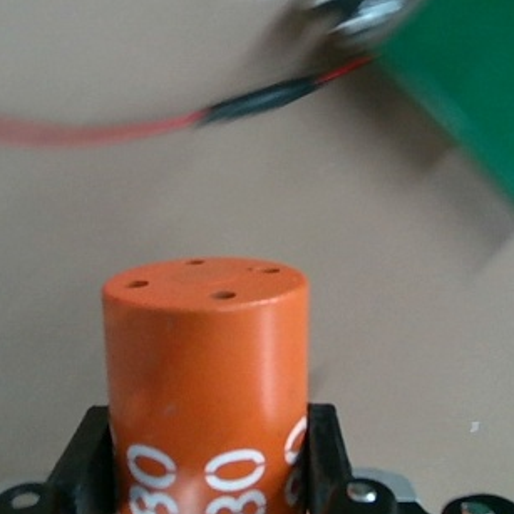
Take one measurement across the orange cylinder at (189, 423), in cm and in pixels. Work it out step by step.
Physical size ≈ 4.0 cm
Edge pixels: (111, 423), (305, 423)
Size in pixels = 305 − 111 = 194 px
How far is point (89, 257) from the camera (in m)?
0.307
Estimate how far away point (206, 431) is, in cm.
12.3
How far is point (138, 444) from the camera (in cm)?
13.0
